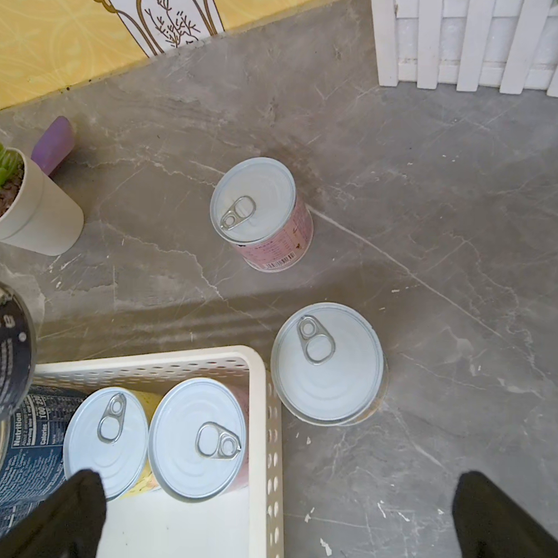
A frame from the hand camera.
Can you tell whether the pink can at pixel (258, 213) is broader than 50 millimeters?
yes
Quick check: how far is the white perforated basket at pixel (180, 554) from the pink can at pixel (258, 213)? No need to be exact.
261 millimeters
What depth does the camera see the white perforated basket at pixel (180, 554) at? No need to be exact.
297 millimeters
